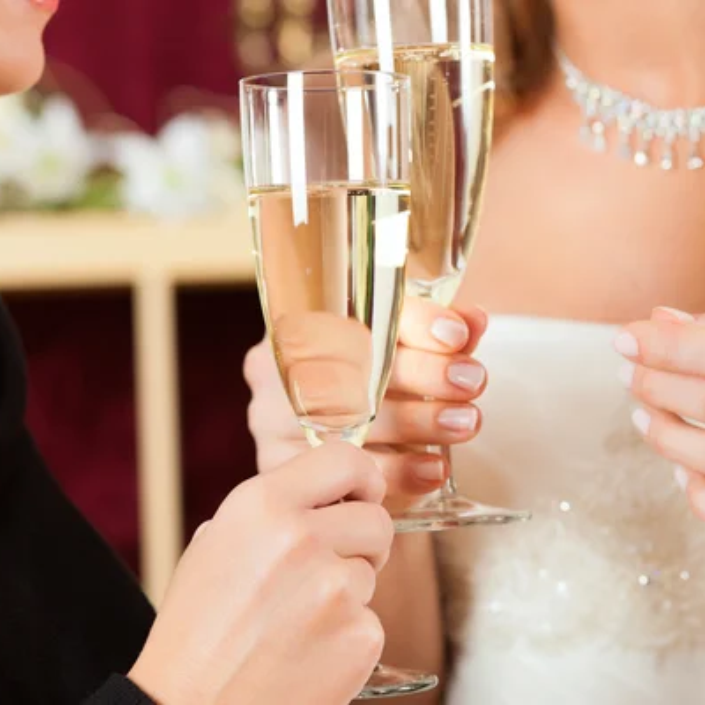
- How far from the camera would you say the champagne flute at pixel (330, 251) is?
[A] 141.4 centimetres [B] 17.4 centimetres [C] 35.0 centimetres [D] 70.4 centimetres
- [D]
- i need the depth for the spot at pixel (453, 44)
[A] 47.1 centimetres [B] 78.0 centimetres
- [B]
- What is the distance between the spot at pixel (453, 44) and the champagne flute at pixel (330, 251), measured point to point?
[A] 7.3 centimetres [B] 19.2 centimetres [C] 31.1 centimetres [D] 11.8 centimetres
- [D]
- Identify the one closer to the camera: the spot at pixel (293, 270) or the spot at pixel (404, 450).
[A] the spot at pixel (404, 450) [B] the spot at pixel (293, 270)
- [B]
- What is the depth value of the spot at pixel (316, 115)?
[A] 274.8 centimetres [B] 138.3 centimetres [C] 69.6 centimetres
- [C]
